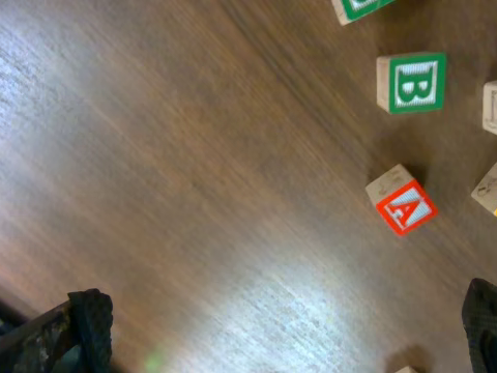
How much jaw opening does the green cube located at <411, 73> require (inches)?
Around 1.4 inches.
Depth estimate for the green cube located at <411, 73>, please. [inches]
Around 7.2 inches.
